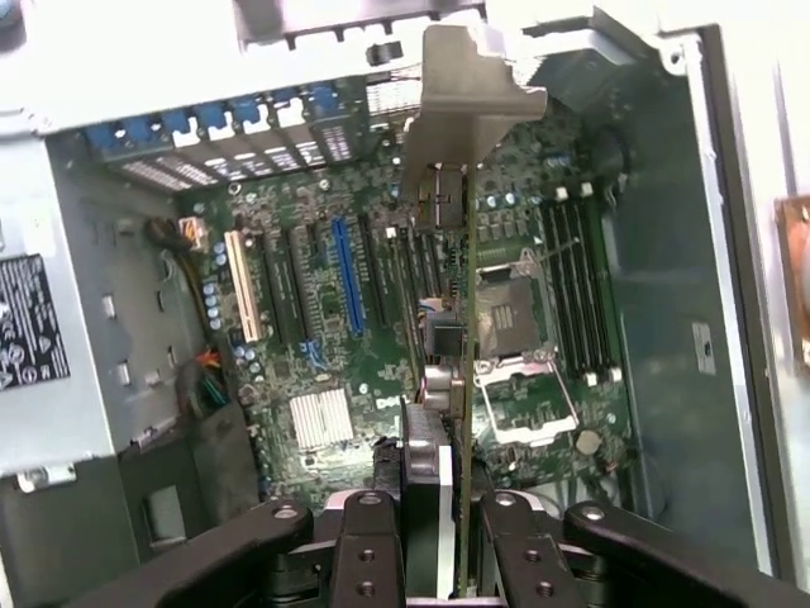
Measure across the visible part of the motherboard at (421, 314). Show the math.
True span ≈ 31.1 cm
Edges: (219, 347), (608, 285)
Apparent span = √((608 − 219)² + (347 − 285)²) = 394 px
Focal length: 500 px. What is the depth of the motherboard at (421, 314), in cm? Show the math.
Distance = focal length × true span ÷ apparent span = 500 × 31.1 ÷ 394 = 39.5 cm
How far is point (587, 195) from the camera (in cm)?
38.6
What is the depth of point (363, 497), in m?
0.110
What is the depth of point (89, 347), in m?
0.250
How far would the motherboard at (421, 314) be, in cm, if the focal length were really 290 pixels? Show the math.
Distance = focal length × true span ÷ apparent span = 290 × 31.1 ÷ 394 = 22.9 cm
